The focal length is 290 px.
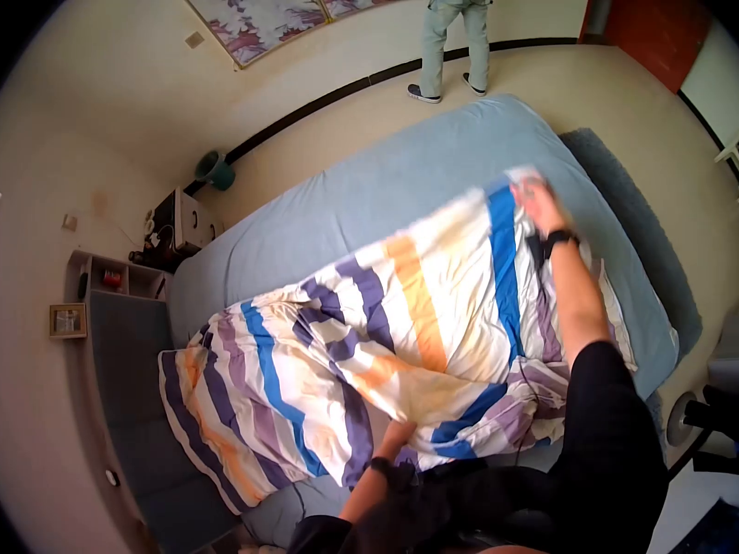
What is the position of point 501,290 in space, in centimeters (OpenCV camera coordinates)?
(38.8, 3.7, 77.3)

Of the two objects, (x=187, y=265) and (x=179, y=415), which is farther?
(x=187, y=265)

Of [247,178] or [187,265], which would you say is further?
[247,178]

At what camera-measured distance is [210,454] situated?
2.736ft

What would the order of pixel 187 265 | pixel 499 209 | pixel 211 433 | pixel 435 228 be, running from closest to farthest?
pixel 499 209, pixel 435 228, pixel 211 433, pixel 187 265

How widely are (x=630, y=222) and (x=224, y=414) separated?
2.426 m

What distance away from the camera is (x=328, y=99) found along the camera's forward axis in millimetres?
1740

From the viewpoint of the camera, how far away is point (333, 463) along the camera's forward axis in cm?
68.7

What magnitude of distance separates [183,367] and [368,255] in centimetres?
91.9

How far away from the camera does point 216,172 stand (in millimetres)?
1625

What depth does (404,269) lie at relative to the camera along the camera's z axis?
831 millimetres

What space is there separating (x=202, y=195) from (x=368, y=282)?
159.3 centimetres

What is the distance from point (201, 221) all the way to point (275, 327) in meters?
0.969

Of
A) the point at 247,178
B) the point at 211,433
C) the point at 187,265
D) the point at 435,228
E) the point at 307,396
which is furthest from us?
the point at 247,178

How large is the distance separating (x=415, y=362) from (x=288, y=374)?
401mm

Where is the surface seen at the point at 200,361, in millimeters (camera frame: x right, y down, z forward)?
(-712, 339, 997)

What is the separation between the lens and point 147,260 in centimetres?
121.9

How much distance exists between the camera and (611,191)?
4.241ft

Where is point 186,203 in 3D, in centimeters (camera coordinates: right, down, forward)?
(-105.4, -43.9, 135.6)

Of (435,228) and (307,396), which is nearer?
(435,228)

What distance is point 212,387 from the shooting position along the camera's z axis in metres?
0.911

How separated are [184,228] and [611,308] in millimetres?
1933

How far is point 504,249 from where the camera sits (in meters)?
0.718
